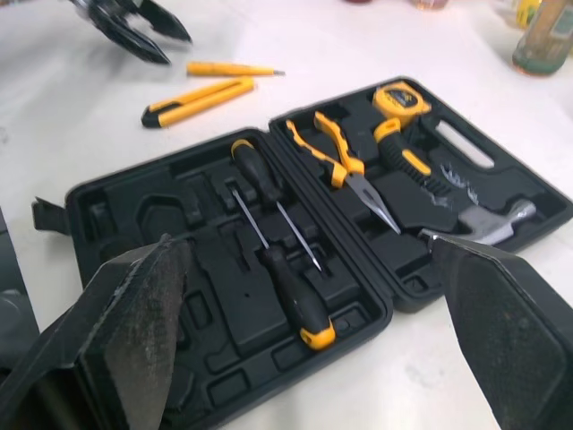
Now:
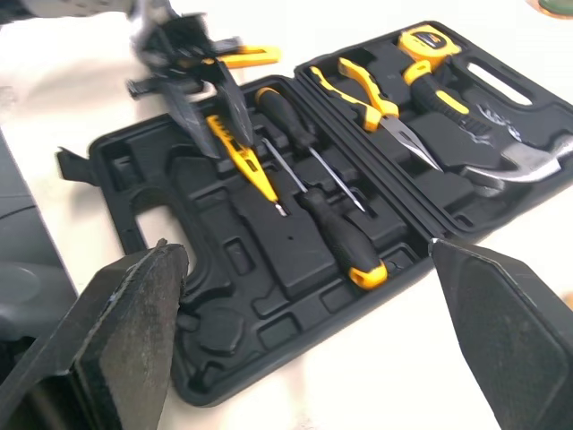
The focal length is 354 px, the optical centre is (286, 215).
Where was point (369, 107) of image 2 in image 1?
[336, 164]
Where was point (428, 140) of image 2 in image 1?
[389, 199]
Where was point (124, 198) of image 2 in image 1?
[94, 248]
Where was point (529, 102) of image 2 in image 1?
[491, 164]
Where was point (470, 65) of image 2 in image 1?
[439, 125]
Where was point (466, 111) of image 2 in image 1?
[429, 172]
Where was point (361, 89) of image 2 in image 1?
[332, 144]
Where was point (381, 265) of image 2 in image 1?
[330, 327]
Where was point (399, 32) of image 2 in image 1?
[374, 88]
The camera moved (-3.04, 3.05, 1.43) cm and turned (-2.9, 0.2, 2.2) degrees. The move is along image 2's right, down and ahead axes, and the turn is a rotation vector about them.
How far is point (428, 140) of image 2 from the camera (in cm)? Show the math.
In image 1: (389, 199)
Lens distortion: small
Corrected for the turn = (389, 199) rotated by (2.9, -0.2, -2.2) degrees = (387, 177)
Shift in x = 387 - 428 = -41 px
Pixels from centre = 387 - 286 = 101 px
Depth = (focal length * move right - pixels from centre * move ahead) / shift = (354 * (-3.04) - 101 * 1.43) / (-41) = (-1076.16 - 144.43) / (-41) = -1220.59 / (-41) = 29.8 cm
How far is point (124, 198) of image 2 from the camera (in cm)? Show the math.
In image 1: (94, 248)
Lens distortion: small
Corrected for the turn = (94, 248) rotated by (2.9, -0.2, -2.2) degrees = (94, 237)
Shift in y = 237 - 198 = 39 px
Pixels from centre = 237 - 215 = 22 px
Depth = (focal length * move down - pixels from centre * move ahead) / shift = (354 * 3.05 - 22 * 1.43) / 39 = (1079.7 - 31.46) / 39 = 1048.24 / 39 = 26.9 cm
